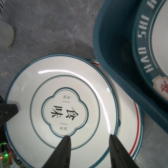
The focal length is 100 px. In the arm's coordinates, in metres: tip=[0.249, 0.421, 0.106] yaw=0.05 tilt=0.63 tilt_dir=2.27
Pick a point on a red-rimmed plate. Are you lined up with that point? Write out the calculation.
Red-rimmed plate: pixel (130, 126)
Where the gripper would land if it went straight down: (105, 118)
Offset right in the picture ≈ 0.038 m
Offset up in the picture ≈ -0.008 m
Picture right, in the arm's axes = (cos(yaw), sin(yaw)) = (cos(0.05), sin(0.05)) = (0.999, 0.050)
Picture up, in the arm's axes = (-sin(yaw), cos(yaw)) = (-0.050, 0.999)
Move = offset right * picture right + offset up * picture up = 0.038 * (0.999, 0.050) + (-0.008) * (-0.050, 0.999) = (0.038, -0.006) m
Goal = tip + move = (0.249, 0.421) + (0.038, -0.006) = (0.287, 0.415) m
Distance to move = sqrt(0.038^2 + (-0.006)^2) = 0.038 m
Lined up (within 0.02 m)? 0.038 >= 0.02, so no
